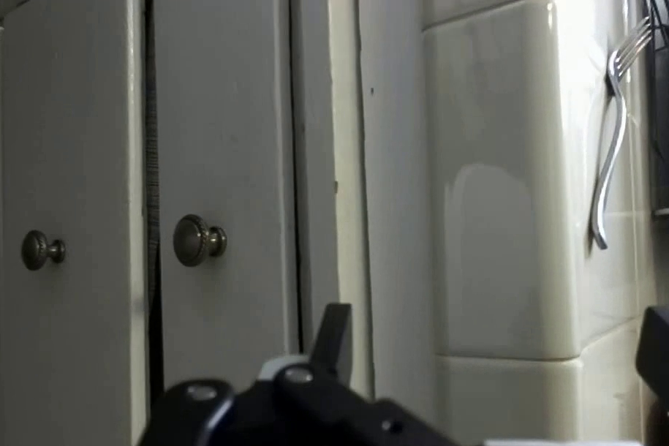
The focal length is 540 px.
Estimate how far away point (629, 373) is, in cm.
33.2
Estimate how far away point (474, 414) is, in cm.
24.3
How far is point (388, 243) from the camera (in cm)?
27.2
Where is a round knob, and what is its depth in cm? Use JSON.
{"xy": [200, 240], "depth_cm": 29.6}
